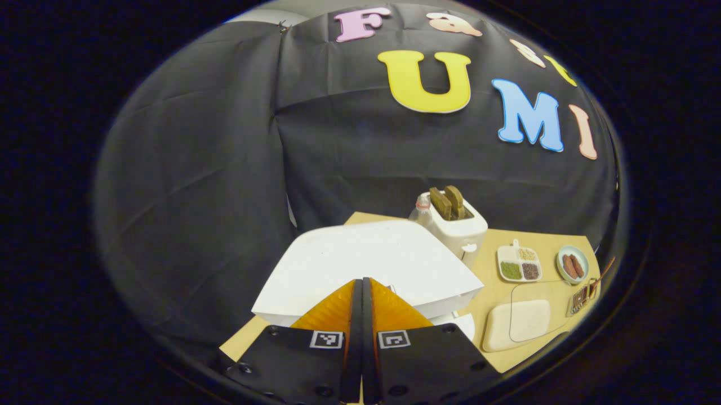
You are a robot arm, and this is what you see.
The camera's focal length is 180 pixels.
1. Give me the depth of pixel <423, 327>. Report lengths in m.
0.068
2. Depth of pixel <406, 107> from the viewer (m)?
0.543
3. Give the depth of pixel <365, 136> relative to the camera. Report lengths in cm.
63.6
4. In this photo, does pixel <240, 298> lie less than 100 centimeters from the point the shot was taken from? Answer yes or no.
Yes
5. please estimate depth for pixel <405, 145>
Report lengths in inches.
24.2
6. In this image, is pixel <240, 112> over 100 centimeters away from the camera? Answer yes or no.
No
